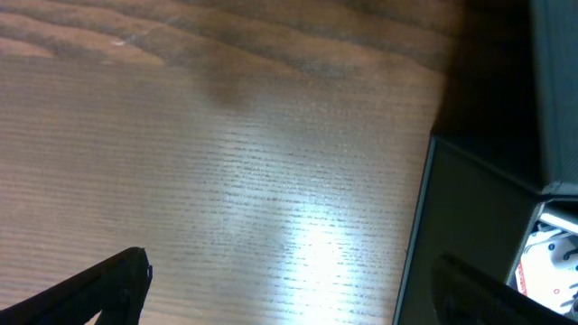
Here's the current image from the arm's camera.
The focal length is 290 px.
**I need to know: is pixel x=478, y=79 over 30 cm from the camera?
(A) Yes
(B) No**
(B) No

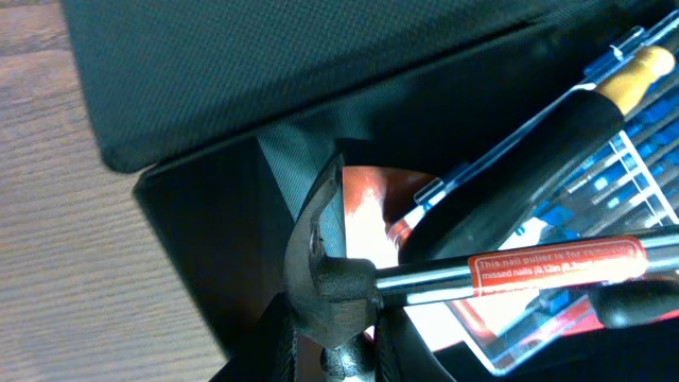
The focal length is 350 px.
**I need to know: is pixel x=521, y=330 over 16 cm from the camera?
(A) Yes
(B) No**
(B) No

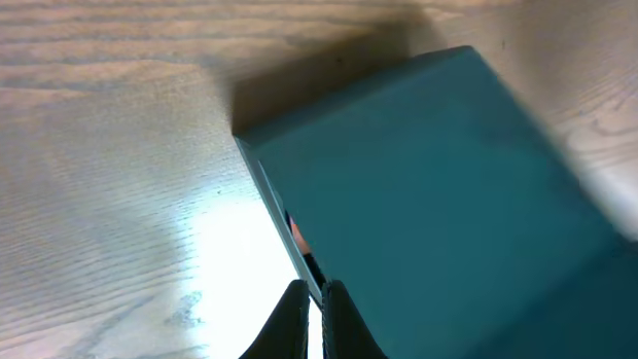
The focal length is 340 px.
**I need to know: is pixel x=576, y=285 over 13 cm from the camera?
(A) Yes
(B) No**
(A) Yes

